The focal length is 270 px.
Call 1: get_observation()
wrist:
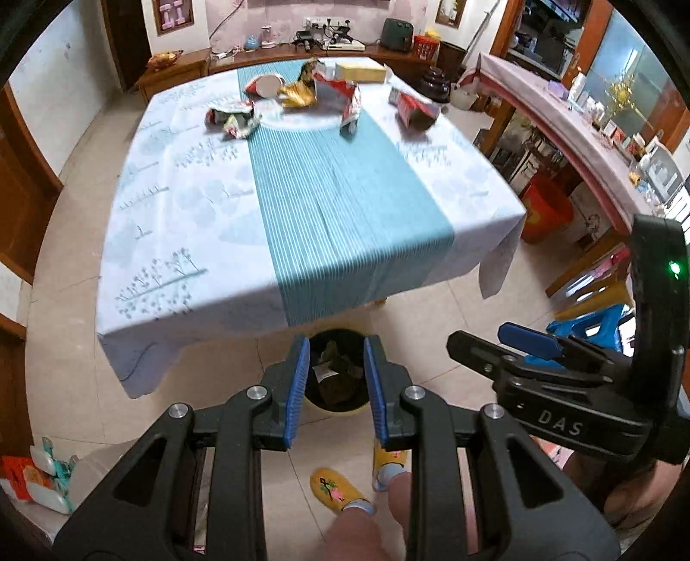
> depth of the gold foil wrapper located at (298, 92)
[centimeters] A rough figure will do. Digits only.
43
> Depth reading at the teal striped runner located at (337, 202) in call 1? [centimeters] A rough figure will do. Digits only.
34
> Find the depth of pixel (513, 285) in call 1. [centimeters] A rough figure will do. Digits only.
113
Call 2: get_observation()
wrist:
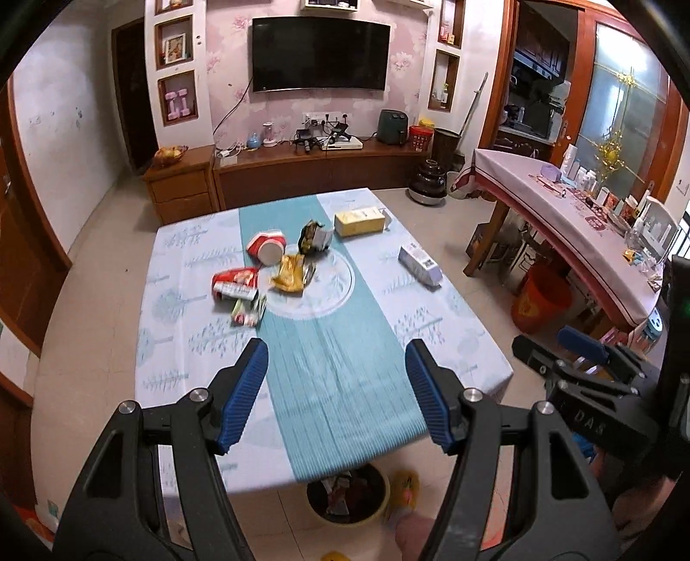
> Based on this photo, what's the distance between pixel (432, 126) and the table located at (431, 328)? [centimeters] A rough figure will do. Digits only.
243
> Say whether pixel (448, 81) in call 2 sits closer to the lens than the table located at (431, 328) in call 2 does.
Nope.
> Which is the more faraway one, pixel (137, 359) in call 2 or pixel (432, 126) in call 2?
pixel (432, 126) in call 2
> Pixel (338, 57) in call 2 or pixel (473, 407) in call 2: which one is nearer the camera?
pixel (473, 407) in call 2
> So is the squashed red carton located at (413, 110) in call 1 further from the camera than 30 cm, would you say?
Yep.
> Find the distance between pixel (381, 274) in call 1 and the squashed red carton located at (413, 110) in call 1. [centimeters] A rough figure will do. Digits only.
30
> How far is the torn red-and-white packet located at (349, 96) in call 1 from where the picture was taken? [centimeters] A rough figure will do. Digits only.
42
